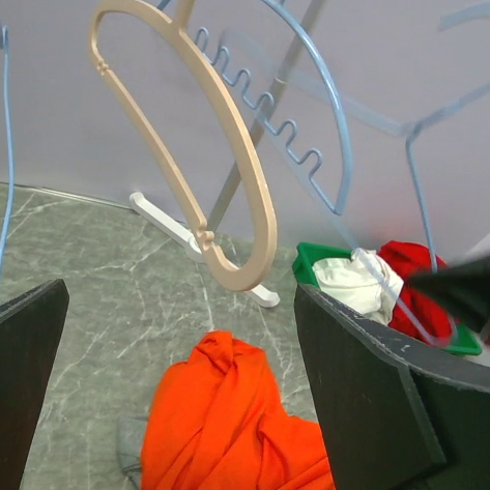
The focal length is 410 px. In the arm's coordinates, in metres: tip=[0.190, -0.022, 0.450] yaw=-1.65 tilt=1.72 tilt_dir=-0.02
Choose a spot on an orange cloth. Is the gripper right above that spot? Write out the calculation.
Orange cloth: at (222, 432)
Going straight down, the gripper lands: below the picture
Gap right in the picture: about 0.172 m
Gap up in the picture: about 0.120 m
Picture right, in the arm's axes = (cos(yaw), sin(yaw)) = (cos(-1.65), sin(-1.65)) = (-0.079, -0.997)
Picture up, in the arm's axes = (-sin(yaw), cos(yaw)) = (0.997, -0.079)
Move = gap right * picture right + gap up * picture up = 0.172 * (-0.079, -0.997) + 0.120 * (0.997, -0.079) = (0.106, -0.181) m
Goal = tip + move = (0.190, -0.022) + (0.106, -0.181) = (0.296, -0.203) m
Length of the move = sqrt(0.106^2 + (-0.181)^2) = 0.210 m
Lined up (within 0.02 m)? 0.210 >= 0.02, so no
